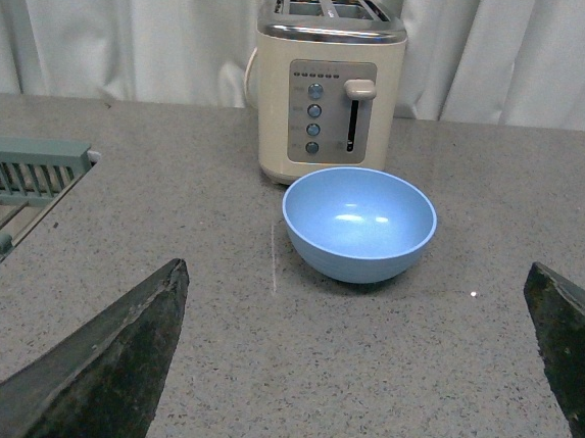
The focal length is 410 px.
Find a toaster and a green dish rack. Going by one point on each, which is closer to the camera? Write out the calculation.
Toaster: at (330, 50), depth: about 39.1 cm
Green dish rack: at (33, 172), depth: about 55.4 cm
Depths: 39.1 < 55.4
Closer: toaster
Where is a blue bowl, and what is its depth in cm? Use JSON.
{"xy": [361, 224], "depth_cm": 42.3}
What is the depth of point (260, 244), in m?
0.404
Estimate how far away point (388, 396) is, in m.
0.275
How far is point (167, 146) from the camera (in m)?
0.571
